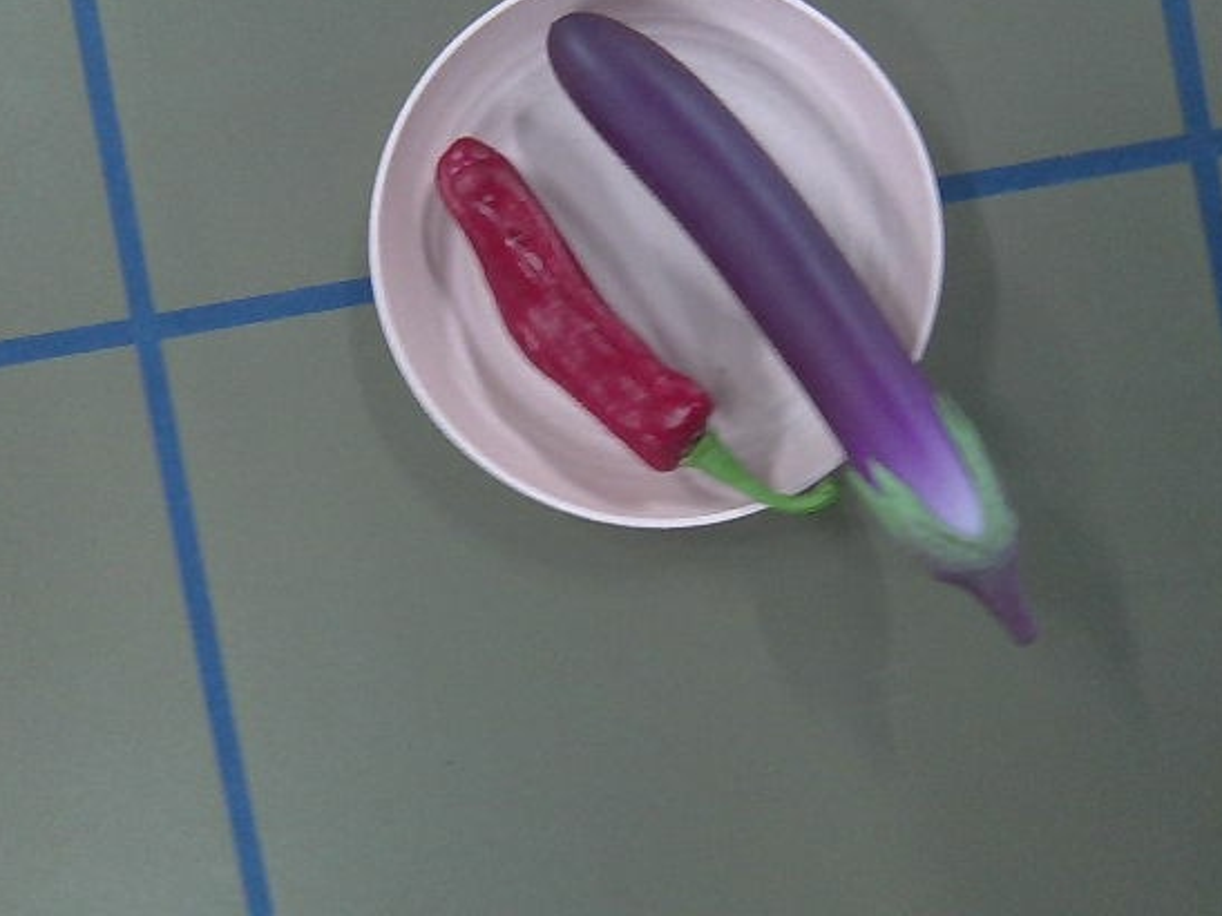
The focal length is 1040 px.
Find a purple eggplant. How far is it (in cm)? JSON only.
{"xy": [921, 463], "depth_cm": 31.8}
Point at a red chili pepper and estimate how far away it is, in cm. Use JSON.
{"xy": [564, 325], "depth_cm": 36.5}
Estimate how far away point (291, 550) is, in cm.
40.3
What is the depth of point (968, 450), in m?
0.324
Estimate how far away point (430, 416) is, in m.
0.398
